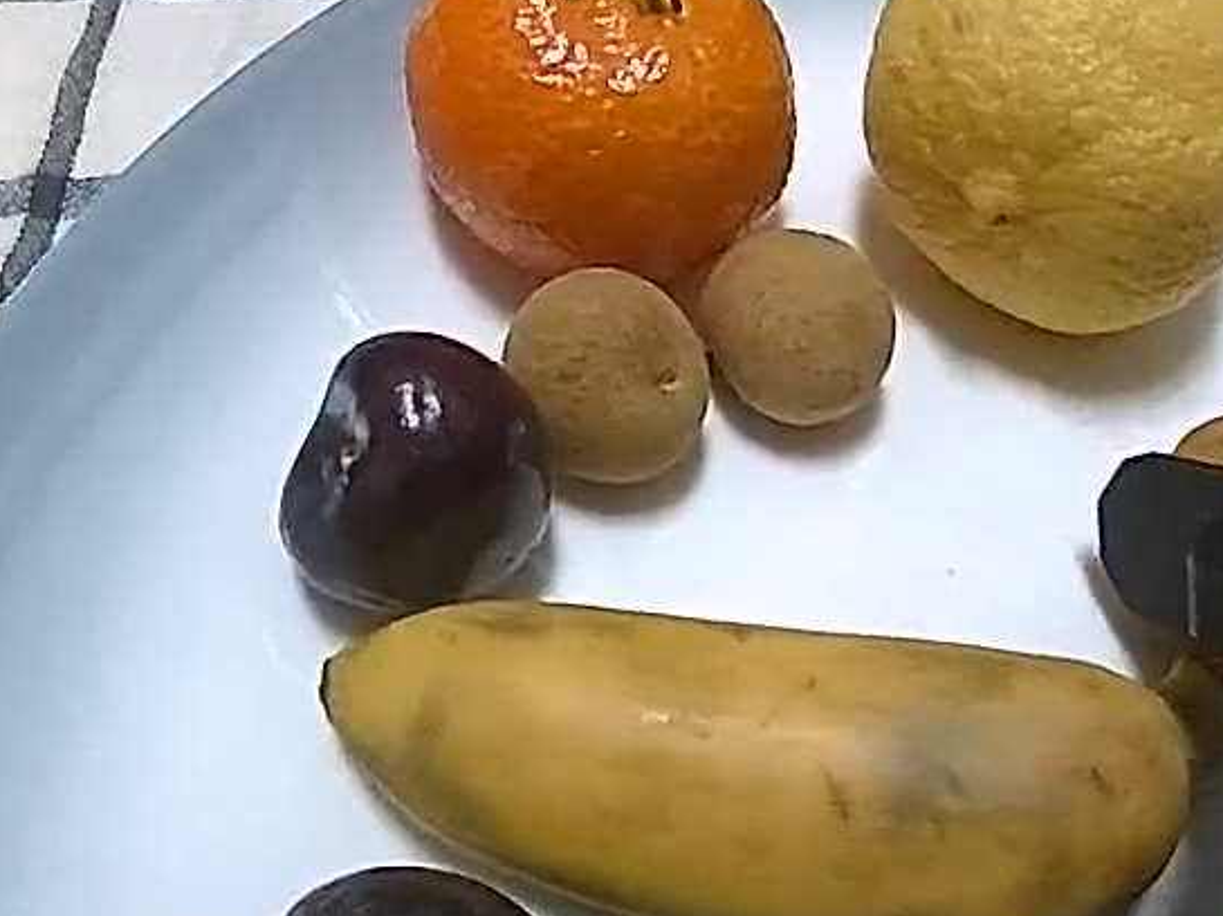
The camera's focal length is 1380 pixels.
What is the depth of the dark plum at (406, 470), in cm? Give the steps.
True size: about 2.7 cm
Opposite edges: (279, 503), (538, 438)
Size in pixels = sqrt((538 - 279)^2 + (503 - 438)^2) = 267 px
Depth = focal length * true size / size in pixels = 1380 * 2.7 / 267 = 14.0 cm
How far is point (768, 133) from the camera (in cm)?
14.8
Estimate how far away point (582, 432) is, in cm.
14.7
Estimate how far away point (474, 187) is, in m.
0.153
